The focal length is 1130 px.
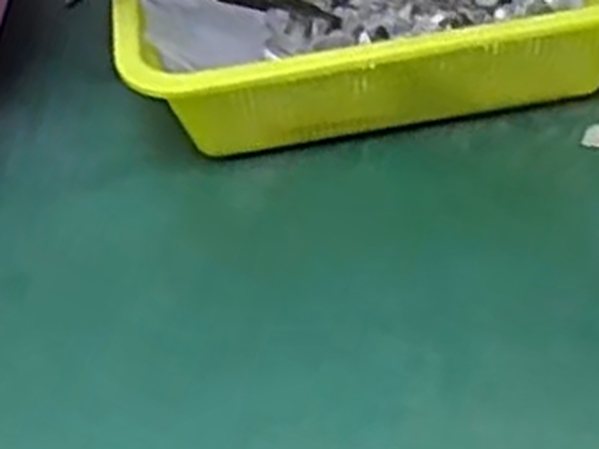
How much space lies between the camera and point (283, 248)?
0.530 meters

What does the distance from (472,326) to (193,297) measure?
12.9 centimetres

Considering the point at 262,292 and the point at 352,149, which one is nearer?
the point at 262,292

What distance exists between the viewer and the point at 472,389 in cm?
45.5

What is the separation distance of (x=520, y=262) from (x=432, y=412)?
0.295 feet

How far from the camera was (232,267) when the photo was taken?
0.527 metres

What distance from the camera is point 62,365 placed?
503 millimetres

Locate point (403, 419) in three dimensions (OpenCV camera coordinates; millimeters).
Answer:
(42, 78, 451)

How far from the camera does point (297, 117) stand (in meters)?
0.572

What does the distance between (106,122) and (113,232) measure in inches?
3.60

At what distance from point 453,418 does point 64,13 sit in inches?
15.61

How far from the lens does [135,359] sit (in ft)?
1.637

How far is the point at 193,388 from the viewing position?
48.3 centimetres

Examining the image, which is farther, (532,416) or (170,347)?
(170,347)

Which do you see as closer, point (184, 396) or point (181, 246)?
point (184, 396)

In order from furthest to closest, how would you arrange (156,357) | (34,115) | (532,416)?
1. (34,115)
2. (156,357)
3. (532,416)

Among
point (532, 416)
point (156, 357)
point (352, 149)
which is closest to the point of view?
point (532, 416)

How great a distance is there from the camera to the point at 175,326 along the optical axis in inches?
20.01

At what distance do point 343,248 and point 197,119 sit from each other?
0.337 feet

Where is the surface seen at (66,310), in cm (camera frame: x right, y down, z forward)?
(-10.7, 3.9, 52.5)

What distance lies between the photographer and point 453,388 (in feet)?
1.502

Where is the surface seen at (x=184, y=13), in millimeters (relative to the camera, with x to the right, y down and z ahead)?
(-61, -112, 606)

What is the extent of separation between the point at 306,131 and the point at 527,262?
14.3 cm
